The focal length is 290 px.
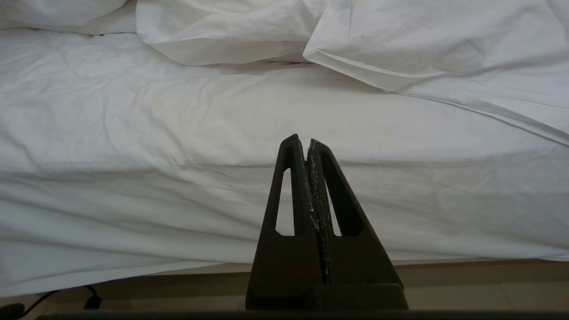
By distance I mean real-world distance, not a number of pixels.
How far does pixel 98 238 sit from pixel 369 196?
1.359 ft

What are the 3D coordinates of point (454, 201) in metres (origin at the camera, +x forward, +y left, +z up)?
(0.404, -0.237, -0.056)

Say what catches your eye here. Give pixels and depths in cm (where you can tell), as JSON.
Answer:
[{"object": "sheeted mattress", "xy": [222, 134], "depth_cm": 37.3}, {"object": "black cable", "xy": [91, 302]}]

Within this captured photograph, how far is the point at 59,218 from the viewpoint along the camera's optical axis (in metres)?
0.42

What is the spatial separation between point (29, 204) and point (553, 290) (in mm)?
1171

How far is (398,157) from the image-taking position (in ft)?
1.20

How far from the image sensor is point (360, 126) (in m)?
0.38

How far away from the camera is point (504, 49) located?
1.250 feet

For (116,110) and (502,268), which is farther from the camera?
(502,268)

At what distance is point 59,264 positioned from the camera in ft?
1.56

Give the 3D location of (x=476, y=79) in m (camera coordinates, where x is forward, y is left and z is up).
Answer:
(0.402, -0.267, 0.115)

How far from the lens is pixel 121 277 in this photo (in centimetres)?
48.3

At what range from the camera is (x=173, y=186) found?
0.38 meters

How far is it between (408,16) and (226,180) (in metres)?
0.30

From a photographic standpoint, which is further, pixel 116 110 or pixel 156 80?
pixel 156 80

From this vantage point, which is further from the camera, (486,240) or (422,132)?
(486,240)

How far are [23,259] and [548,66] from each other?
2.786 feet

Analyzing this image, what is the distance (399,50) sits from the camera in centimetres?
35.0
